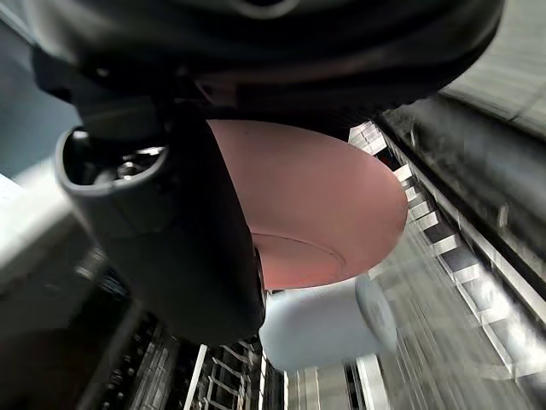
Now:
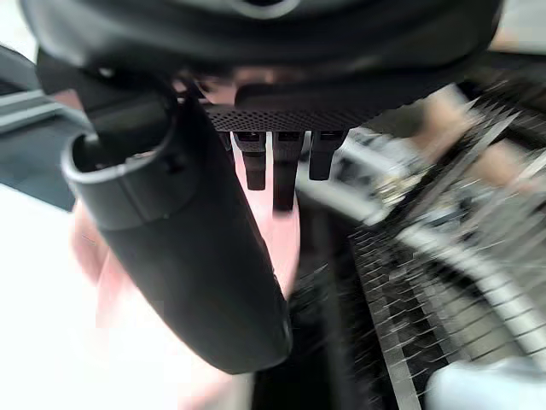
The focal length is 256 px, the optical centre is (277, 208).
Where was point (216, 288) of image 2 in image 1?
on the gripper
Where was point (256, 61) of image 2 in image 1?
on the gripper
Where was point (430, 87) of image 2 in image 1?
on the gripper
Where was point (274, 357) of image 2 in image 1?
on the gripper
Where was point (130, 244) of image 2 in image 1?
on the gripper
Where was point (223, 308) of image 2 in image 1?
on the gripper
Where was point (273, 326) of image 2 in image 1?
on the gripper
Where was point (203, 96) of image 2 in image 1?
on the gripper
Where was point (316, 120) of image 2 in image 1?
on the gripper
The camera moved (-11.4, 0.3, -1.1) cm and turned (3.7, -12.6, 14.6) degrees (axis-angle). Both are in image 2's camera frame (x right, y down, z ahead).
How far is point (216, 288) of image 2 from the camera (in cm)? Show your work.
Match in image 1: it moves with the camera, so can't triangulate
Estimated depth ≈ 6.2 cm
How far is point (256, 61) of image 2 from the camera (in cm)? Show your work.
Match in image 1: it moves with the camera, so can't triangulate
Estimated depth ≈ 4.6 cm
